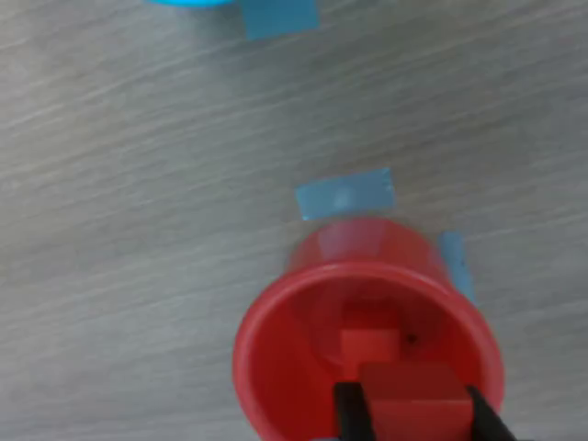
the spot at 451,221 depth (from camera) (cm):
25
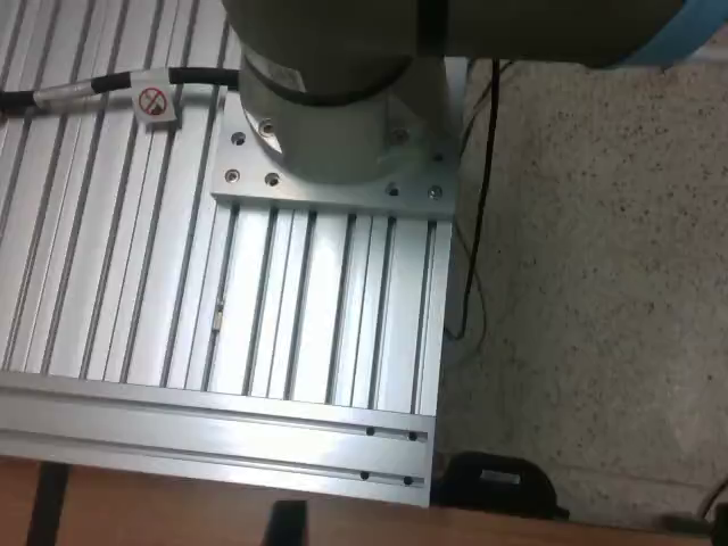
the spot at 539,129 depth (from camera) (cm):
137
